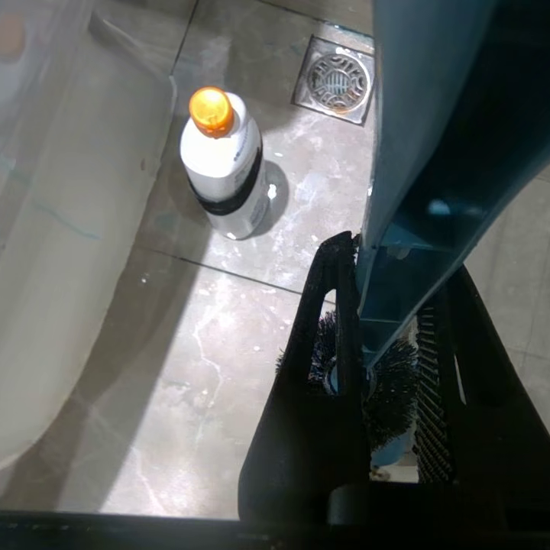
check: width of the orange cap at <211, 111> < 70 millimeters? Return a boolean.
true
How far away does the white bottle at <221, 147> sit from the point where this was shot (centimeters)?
Looks like 38 centimeters.
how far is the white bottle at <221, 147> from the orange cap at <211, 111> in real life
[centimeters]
4 centimeters
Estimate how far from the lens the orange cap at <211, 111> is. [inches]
14 inches.
